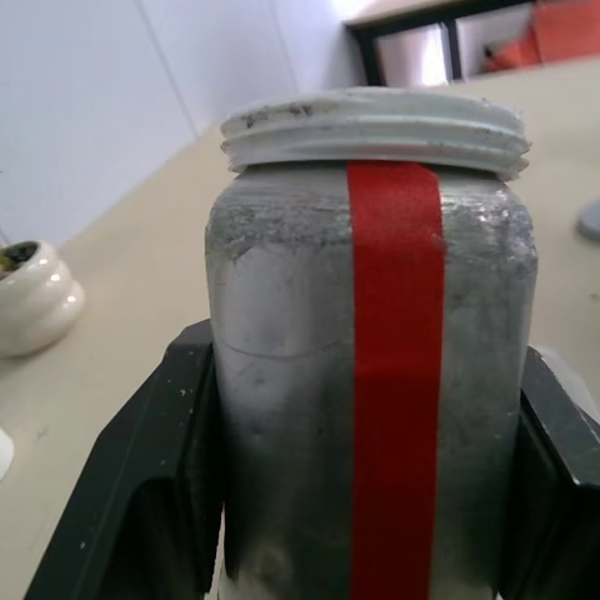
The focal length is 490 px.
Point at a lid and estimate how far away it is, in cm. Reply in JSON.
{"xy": [358, 124], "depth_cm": 5.9}
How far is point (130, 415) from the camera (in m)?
0.06
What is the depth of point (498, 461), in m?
0.06
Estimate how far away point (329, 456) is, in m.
0.06
